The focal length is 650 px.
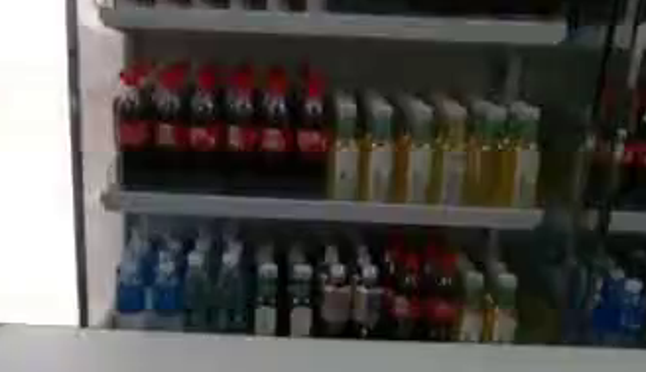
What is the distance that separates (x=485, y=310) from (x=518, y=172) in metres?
0.30

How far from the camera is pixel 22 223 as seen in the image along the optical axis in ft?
6.40

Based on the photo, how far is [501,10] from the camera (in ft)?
4.43

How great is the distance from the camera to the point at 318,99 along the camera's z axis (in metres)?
1.31

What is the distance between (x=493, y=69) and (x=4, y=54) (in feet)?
4.46

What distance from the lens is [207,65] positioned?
4.789 feet

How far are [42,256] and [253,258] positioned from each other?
0.93 metres

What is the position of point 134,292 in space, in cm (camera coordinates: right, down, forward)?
(-39.8, 22.4, 132.3)

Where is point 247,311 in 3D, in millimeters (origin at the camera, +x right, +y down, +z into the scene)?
(-164, 270, 1365)

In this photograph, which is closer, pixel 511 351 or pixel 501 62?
pixel 511 351

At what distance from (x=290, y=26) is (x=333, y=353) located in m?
0.84

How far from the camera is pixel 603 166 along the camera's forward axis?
4.101ft

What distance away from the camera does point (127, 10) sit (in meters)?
1.23

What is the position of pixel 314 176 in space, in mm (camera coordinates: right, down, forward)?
(-23, -18, 1342)

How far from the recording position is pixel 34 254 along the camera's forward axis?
6.484 ft

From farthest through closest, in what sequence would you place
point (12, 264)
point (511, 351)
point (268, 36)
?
1. point (12, 264)
2. point (268, 36)
3. point (511, 351)

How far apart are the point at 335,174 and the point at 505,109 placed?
0.36 meters

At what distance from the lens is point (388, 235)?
151.4cm

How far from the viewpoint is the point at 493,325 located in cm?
140.6

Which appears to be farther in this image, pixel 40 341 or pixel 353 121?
pixel 353 121

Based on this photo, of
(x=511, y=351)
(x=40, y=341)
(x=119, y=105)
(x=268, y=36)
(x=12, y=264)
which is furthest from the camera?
(x=12, y=264)

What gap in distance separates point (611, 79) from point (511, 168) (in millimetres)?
244

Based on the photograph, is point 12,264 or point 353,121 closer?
point 353,121
